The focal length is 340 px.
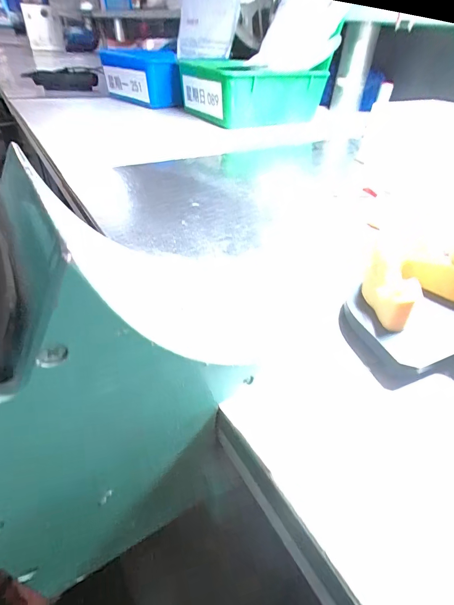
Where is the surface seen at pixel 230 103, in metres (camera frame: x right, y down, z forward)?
(0.005, -0.255, 0.433)

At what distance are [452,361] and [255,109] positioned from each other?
0.440m

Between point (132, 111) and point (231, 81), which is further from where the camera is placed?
point (132, 111)

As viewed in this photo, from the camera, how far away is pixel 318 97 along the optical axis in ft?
1.654

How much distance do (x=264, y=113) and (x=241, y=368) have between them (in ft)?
1.511

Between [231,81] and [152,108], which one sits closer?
[231,81]

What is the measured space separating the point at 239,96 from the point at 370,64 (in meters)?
0.288

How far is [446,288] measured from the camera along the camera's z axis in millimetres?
150

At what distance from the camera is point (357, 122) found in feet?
2.071

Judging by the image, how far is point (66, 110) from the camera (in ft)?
2.194

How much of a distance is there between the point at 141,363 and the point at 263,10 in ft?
2.813

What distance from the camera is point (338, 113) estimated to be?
61.7 cm

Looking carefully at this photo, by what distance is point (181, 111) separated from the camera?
54.6 centimetres

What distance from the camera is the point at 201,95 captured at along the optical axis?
476mm

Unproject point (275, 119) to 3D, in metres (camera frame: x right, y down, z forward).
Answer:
(0.071, -0.268, 0.491)

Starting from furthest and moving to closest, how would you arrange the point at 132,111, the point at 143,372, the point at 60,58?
the point at 60,58
the point at 132,111
the point at 143,372

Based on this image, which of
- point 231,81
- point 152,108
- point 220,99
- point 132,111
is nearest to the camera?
point 231,81

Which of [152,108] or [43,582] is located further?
[152,108]

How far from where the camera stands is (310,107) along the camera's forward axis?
0.512 m

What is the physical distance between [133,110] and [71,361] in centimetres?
64.7

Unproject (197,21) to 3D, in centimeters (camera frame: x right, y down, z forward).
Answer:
(-5.5, -53.0, 63.5)

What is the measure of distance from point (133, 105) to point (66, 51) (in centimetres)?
151.9

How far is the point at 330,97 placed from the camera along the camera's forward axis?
2.016ft
